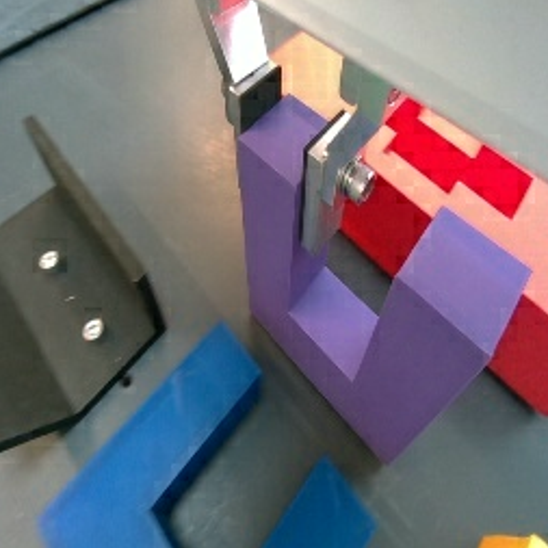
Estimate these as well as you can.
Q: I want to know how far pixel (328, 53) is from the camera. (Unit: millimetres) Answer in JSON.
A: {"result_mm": 235}
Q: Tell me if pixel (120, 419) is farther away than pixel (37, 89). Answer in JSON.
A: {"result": false}
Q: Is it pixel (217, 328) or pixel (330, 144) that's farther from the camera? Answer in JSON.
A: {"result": "pixel (217, 328)"}
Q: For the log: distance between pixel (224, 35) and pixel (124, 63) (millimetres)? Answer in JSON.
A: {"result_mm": 231}
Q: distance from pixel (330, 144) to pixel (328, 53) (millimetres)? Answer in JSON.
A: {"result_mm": 146}
